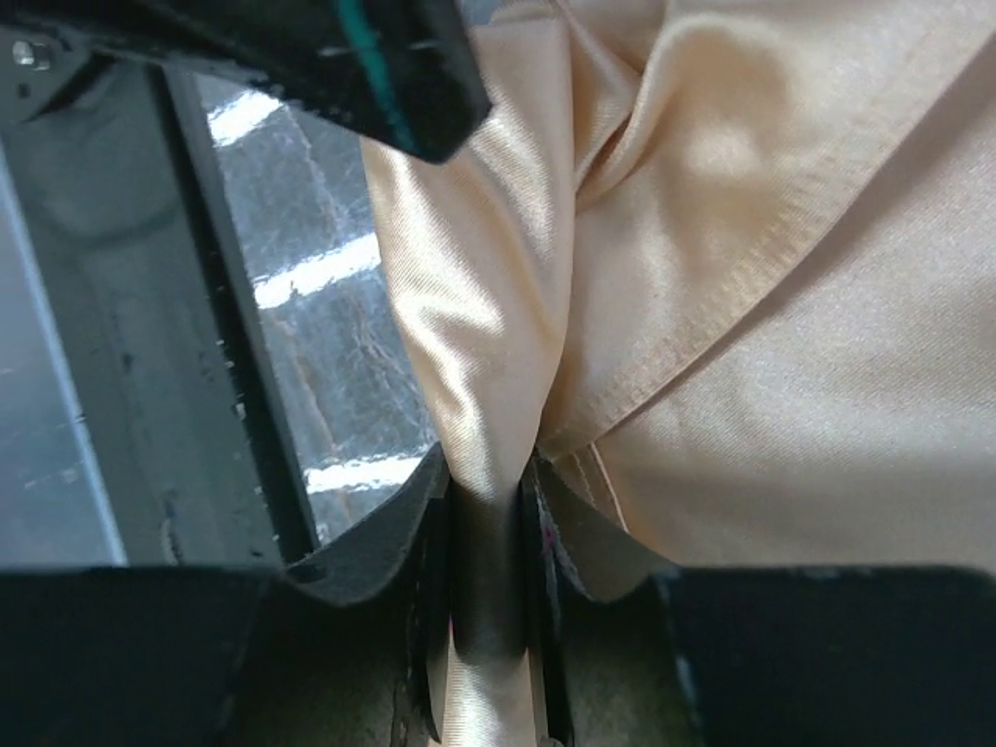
Find the left/right offset of the cloth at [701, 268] relative to the tips of the gripper. Use a full sentence. The lateral shift required before the jaws line up with the cloth is 4.3 centimetres to the right.
Compute the distance along the gripper's forward axis from the finger tips to the cloth. Use a full sentence. Along the tool axis, the cloth sits beyond the tool tip by 1.3 centimetres.
